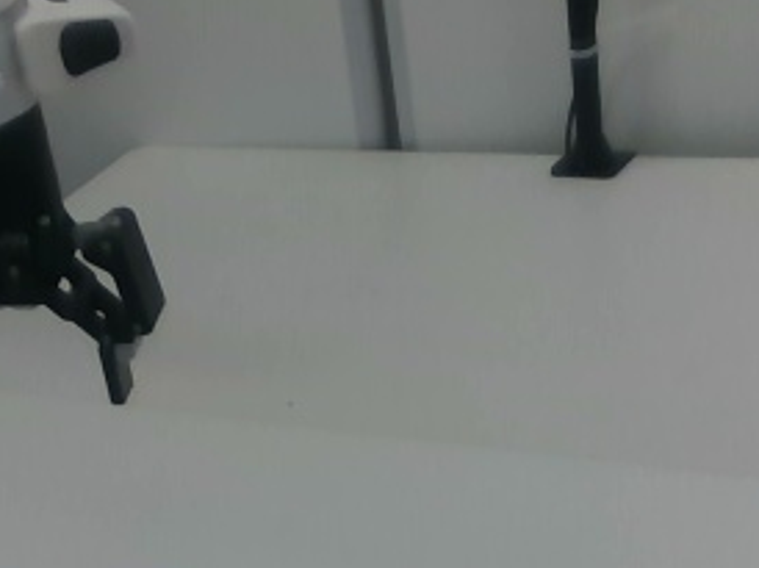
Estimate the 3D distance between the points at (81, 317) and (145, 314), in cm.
3.3
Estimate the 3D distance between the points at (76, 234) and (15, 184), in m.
0.046
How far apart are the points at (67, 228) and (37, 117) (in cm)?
5.9
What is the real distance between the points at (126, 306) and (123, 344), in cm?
2.8
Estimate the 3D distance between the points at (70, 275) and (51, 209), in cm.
5.4
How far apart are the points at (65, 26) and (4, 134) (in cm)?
5.7
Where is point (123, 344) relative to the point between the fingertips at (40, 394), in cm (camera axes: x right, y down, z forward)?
4.7, -2.2, -4.2
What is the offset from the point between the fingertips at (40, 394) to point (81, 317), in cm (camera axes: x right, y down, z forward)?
2.7, -3.5, -5.4
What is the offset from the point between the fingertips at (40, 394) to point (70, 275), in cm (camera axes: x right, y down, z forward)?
2.0, -5.8, -3.9
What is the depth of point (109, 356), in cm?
85.5
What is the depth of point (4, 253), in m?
0.827
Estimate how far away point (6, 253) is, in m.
0.827
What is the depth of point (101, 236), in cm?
80.8
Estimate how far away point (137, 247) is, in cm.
82.9
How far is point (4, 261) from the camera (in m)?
0.830
